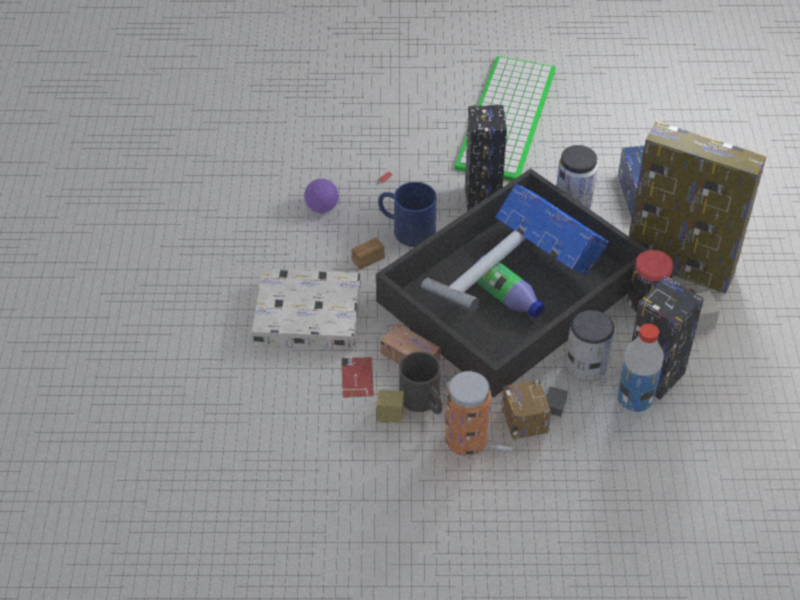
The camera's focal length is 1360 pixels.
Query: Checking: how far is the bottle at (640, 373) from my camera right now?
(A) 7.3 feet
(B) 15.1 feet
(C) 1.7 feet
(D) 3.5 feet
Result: (A)
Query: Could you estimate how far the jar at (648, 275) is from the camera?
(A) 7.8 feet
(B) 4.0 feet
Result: (A)
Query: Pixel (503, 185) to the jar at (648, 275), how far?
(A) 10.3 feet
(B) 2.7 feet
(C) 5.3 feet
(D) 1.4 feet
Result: (D)
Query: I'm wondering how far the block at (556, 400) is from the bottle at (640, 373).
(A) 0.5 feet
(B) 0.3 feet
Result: (A)
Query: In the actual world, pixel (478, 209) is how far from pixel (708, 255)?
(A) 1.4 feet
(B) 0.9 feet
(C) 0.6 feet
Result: (A)
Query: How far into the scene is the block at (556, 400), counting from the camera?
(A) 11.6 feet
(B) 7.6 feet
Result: (B)
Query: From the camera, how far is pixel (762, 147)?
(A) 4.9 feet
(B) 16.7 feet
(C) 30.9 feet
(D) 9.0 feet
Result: (D)
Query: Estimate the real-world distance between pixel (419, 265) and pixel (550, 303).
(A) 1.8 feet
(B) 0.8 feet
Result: (B)
